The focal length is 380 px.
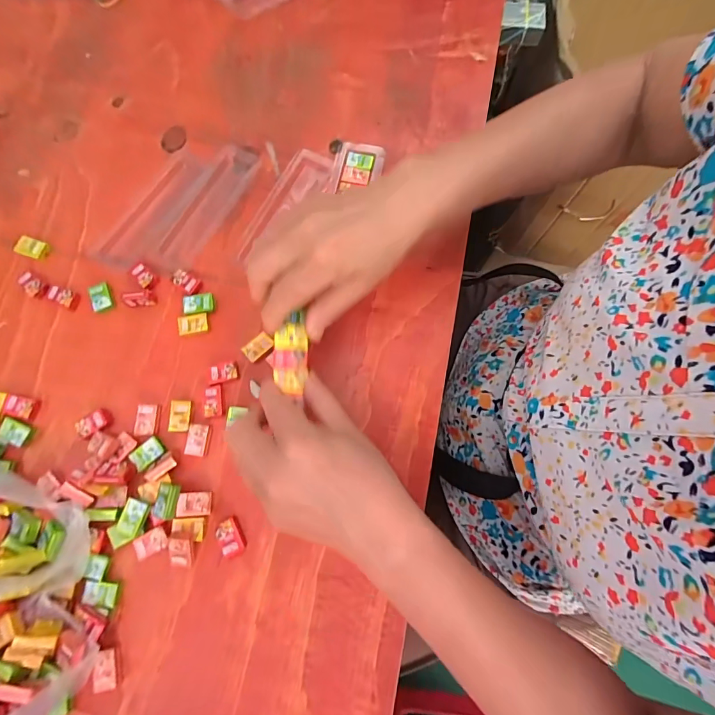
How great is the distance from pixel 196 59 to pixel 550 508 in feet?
1.786

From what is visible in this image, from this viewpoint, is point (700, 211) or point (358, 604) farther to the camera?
point (358, 604)

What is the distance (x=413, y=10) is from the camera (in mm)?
417

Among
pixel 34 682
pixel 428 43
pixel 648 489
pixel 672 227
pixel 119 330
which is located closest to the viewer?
pixel 648 489

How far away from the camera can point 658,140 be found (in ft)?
0.920

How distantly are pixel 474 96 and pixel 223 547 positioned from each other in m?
0.477

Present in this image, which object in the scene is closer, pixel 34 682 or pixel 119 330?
pixel 34 682

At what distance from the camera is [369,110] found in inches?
15.48

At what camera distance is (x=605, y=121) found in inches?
10.75

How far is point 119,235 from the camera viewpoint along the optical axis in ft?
1.182

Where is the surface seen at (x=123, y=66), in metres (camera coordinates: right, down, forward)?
(-0.252, -0.313, 0.411)

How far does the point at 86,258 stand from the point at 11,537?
23.7 centimetres

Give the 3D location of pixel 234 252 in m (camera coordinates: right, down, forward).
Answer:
(-0.113, -0.097, 0.351)

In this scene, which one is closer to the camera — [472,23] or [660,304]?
[660,304]

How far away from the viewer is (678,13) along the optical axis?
0.631 m

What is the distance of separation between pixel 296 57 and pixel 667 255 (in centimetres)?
40.5

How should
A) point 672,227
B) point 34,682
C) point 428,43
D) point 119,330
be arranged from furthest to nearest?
point 428,43
point 119,330
point 34,682
point 672,227

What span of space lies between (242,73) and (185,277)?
0.787 ft

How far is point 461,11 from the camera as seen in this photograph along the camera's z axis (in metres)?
0.415

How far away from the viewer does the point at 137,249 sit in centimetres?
35.4

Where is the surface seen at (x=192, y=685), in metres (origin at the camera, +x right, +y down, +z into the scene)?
(-0.120, 0.238, 0.276)

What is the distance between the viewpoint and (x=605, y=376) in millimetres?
229

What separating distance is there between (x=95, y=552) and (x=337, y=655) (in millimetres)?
199
